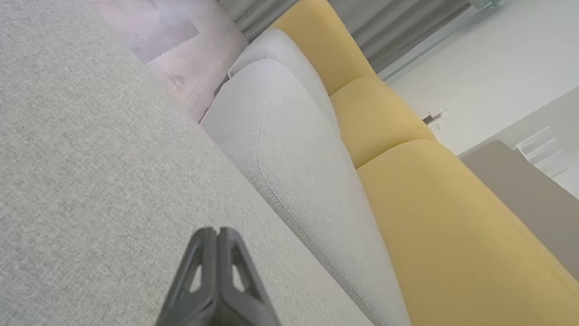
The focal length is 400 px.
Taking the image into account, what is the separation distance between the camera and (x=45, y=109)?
202mm

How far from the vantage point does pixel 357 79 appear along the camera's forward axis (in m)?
2.846

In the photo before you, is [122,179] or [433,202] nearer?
[122,179]

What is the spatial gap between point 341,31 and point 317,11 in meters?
0.205

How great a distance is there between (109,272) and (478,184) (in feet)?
4.413

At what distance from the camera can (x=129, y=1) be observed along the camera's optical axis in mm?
1590

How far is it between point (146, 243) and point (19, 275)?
0.078 metres

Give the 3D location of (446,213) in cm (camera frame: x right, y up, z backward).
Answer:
(44.0, -14.7, -122.3)

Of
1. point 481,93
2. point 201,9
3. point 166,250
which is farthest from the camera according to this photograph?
point 201,9

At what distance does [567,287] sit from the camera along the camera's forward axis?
2.891 ft

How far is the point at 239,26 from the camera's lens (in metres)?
3.577

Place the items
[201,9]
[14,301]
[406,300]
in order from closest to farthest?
[14,301] < [406,300] < [201,9]

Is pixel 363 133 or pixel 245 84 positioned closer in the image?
pixel 245 84

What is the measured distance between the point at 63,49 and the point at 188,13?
88.07 inches

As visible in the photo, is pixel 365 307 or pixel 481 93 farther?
pixel 481 93

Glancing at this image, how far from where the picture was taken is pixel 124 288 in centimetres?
17.6

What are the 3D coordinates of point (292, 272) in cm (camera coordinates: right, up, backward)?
(0.3, -9.9, -36.0)

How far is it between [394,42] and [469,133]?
1.804 meters

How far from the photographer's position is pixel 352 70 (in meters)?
2.850

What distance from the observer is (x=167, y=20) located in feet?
6.213

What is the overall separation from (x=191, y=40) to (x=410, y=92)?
1608 mm

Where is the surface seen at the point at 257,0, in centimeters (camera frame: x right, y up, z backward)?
(-28.5, 135.7, -351.4)

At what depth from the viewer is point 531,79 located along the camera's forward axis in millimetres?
2167
